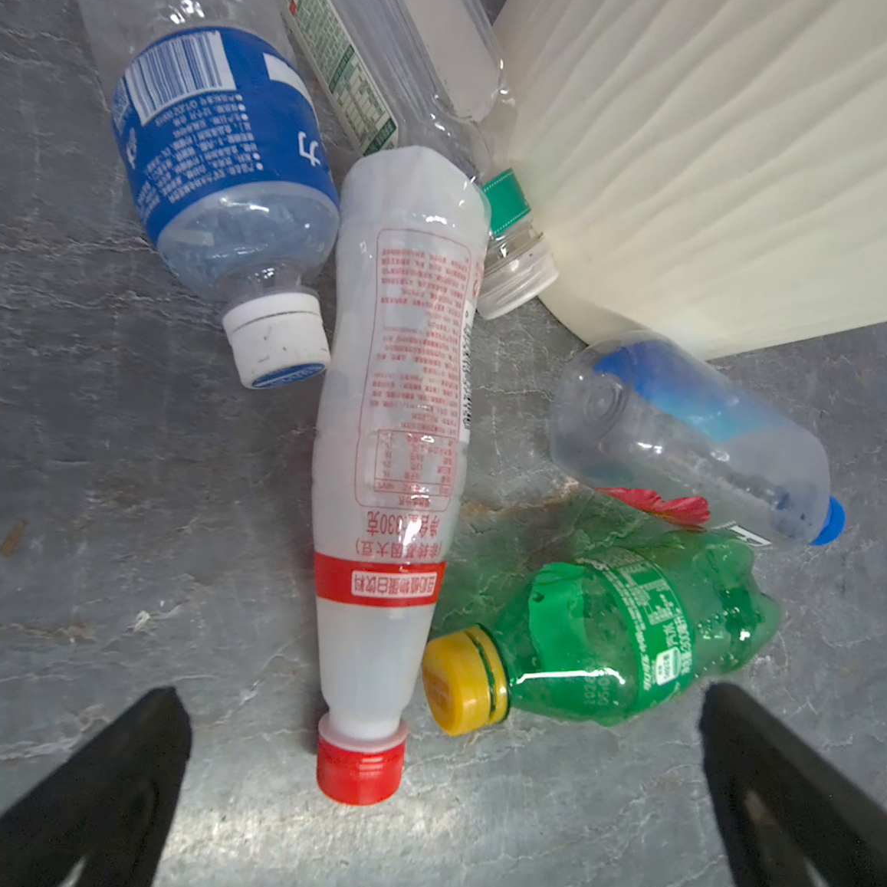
A hand sweeping in sideways from the right side of the frame would come level with which one first, the blue-labelled bottle at pixel (216,130) or the red cap at pixel (359,779)? Answer: The red cap.
Trimming the image from the bottom edge upward, which of the yellow cap at pixel (466,689) or the white red-capped bottle at pixel (415,213) stays visible longer? Answer: The white red-capped bottle.
If the blue-labelled bottle at pixel (216,130) were nudged slightly to the right from the camera's view, would the blue-labelled bottle at pixel (216,130) and the red cap at pixel (359,779) end up closer together or further apart? Answer: Closer together.
